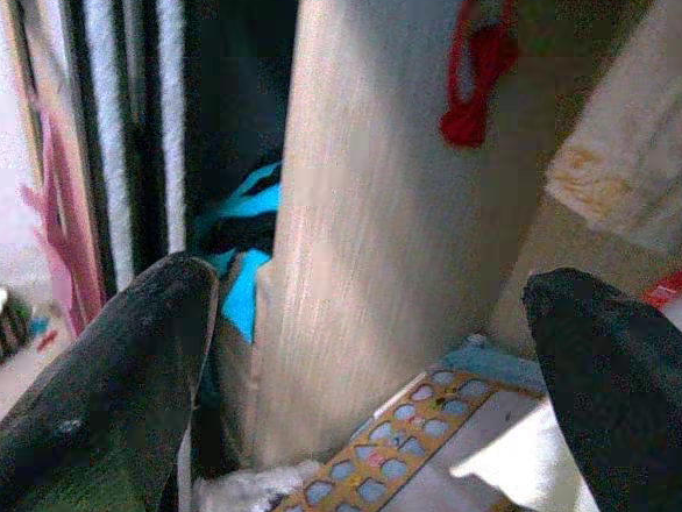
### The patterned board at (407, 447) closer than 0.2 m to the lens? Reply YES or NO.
NO

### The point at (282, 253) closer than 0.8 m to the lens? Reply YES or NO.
YES

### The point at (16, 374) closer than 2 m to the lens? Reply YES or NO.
YES

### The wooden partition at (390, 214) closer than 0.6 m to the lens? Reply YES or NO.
YES

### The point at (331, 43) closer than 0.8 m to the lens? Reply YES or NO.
YES

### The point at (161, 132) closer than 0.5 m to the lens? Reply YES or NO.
YES

